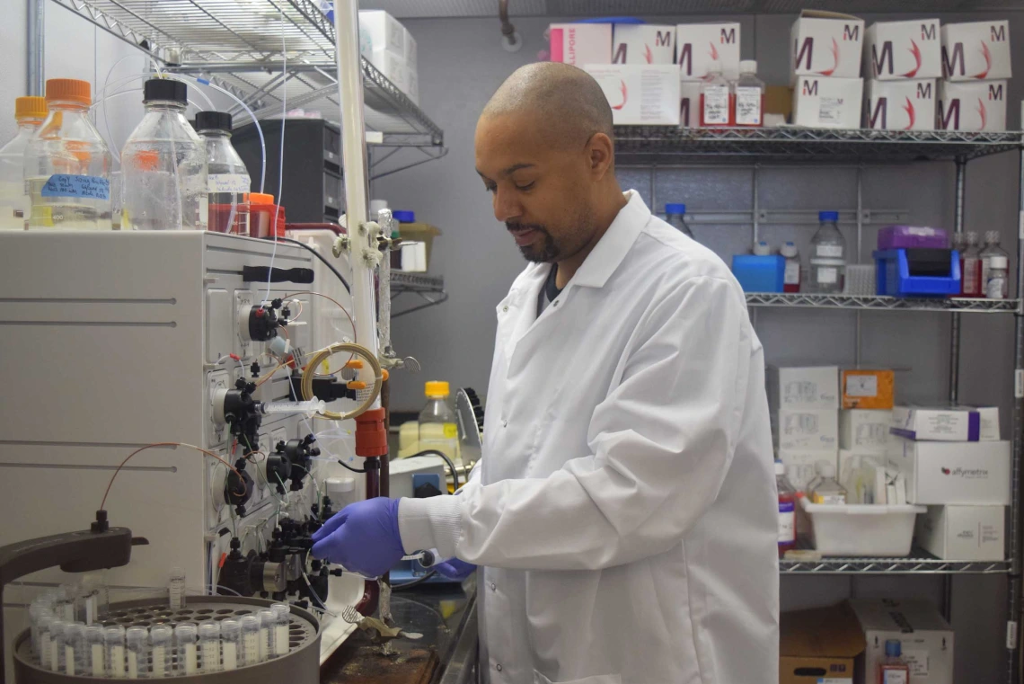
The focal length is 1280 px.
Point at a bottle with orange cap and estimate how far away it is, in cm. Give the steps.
Pixel: (67, 164)
Edges: (66, 79), (71, 228)
Apparent span = sqrt((71 - 66)**2 + (228 - 79)**2) = 149 px
Real span ~ 22.4 cm
Depth = focal length * real span / apparent span = 1280 * 22.4 / 149 = 192.4 cm
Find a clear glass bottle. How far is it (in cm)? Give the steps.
Pixel: (163, 164)
Edges: (163, 79), (165, 229)
Apparent span = sqrt((165 - 163)**2 + (229 - 79)**2) = 150 px
Real span ~ 22.8 cm
Depth = focal length * real span / apparent span = 1280 * 22.8 / 150 = 194.6 cm
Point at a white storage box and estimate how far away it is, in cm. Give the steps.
Pixel: (862, 528)
Edges: (811, 528), (913, 530)
Apparent span = sqrt((913 - 811)**2 + (530 - 528)**2) = 102 px
Real span ~ 26.2 cm
Depth = focal length * real span / apparent span = 1280 * 26.2 / 102 = 328.8 cm
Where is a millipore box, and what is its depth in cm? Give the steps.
Pixel: (639, 93)
Edges: (584, 68), (678, 107)
Apparent span = sqrt((678 - 584)**2 + (107 - 68)**2) = 102 px
Real span ~ 25.3 cm
Depth = focal length * real span / apparent span = 1280 * 25.3 / 102 = 317.5 cm
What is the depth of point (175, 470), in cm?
179.9
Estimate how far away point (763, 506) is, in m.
2.116
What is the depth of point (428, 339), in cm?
377.5
